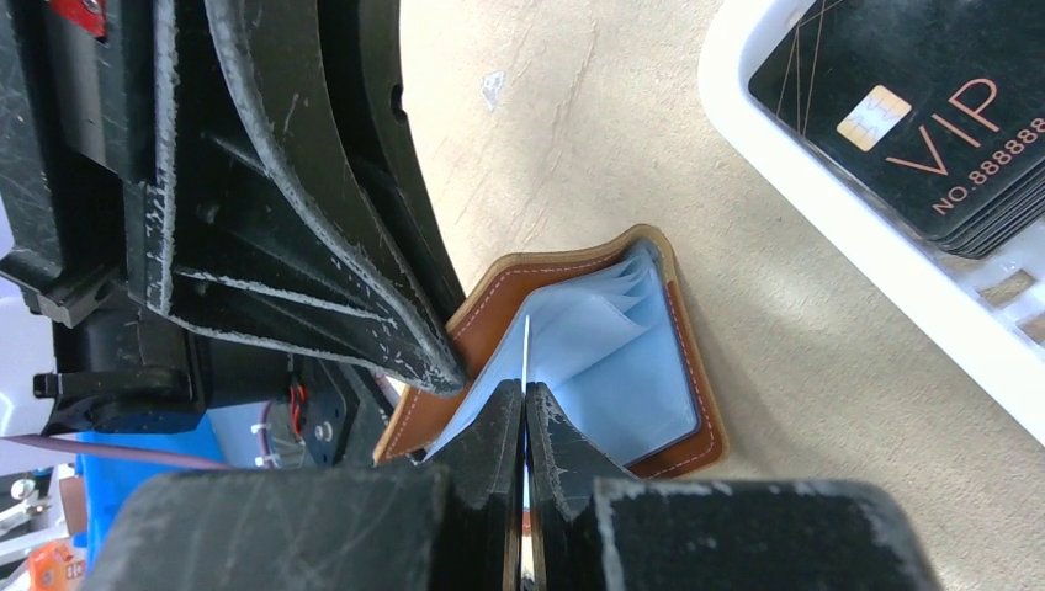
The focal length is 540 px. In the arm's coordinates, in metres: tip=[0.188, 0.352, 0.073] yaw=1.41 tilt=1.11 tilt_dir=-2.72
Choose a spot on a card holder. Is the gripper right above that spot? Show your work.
Card holder: at (621, 271)
Where the gripper would land: (598, 387)
Gap right in the picture ~ 0.008 m
Gap up in the picture ~ 0.037 m
Picture right, in the arm's axes = (cos(yaw), sin(yaw)) = (cos(1.41), sin(1.41)) = (0.160, 0.987)
Picture up, in the arm's axes = (-sin(yaw), cos(yaw)) = (-0.987, 0.160)
Move = gap right * picture right + gap up * picture up = 0.008 * (0.160, 0.987) + 0.037 * (-0.987, 0.160) = (-0.035, 0.014) m
Goal = tip + move = (0.188, 0.352) + (-0.035, 0.014) = (0.153, 0.366) m
Length of the move = sqrt((-0.035)**2 + 0.014**2) = 0.038 m
Lined up (within 0.02 m)? 0.038 >= 0.02, so no
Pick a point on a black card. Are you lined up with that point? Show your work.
Black card: at (901, 80)
Where the gripper would land: (598, 387)
Gap right in the picture ~ 0.084 m
Gap up in the picture ~ 0.068 m
Picture right, in the arm's axes = (cos(yaw), sin(yaw)) = (cos(1.41), sin(1.41)) = (0.160, 0.987)
Picture up, in the arm's axes = (-sin(yaw), cos(yaw)) = (-0.987, 0.160)
Move = gap right * picture right + gap up * picture up = 0.084 * (0.160, 0.987) + 0.068 * (-0.987, 0.160) = (-0.054, 0.094) m
Goal = tip + move = (0.188, 0.352) + (-0.054, 0.094) = (0.134, 0.446) m
Length of the move = sqrt((-0.054)**2 + 0.094**2) = 0.108 m
Lined up (within 0.02 m)? 0.108 >= 0.02, so no
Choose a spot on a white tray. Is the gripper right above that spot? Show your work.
White tray: at (934, 283)
Where the gripper would land: (598, 387)
Gap right in the picture ~ 0.090 m
Gap up in the picture ~ 0.029 m
Picture right, in the arm's axes = (cos(yaw), sin(yaw)) = (cos(1.41), sin(1.41)) = (0.160, 0.987)
Picture up, in the arm's axes = (-sin(yaw), cos(yaw)) = (-0.987, 0.160)
Move = gap right * picture right + gap up * picture up = 0.090 * (0.160, 0.987) + 0.029 * (-0.987, 0.160) = (-0.014, 0.093) m
Goal = tip + move = (0.188, 0.352) + (-0.014, 0.093) = (0.174, 0.445) m
Length of the move = sqrt((-0.014)**2 + 0.093**2) = 0.094 m
Lined up (within 0.02 m)? 0.094 >= 0.02, so no
